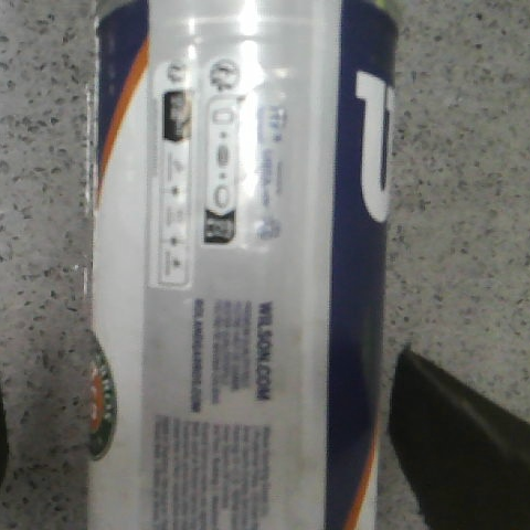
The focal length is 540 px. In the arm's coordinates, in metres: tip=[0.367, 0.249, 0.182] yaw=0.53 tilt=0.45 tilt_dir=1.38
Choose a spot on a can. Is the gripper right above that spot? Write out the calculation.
Can: at (244, 135)
Spot straight below the gripper: (202, 401)
Error right in the image: about -0.003 m
Error up in the image: about 0.050 m
Image right, in the arm's axes = (cos(yaw), sin(yaw)) = (cos(0.53), sin(0.53)) = (0.863, 0.506)
Image up, in the arm's axes = (-sin(yaw), cos(yaw)) = (-0.506, 0.863)
Move = error right * image right + error up * image up = -0.003 * (0.863, 0.506) + 0.050 * (-0.506, 0.863) = (-0.028, 0.042) m
New position = tip + move = (0.367, 0.249) + (-0.028, 0.042) = (0.339, 0.291) m
Length of the move = sqrt((-0.028)^2 + 0.042^2) = 0.050 m
Lined up (within 0.02 m)? 0.050 >= 0.02, so no
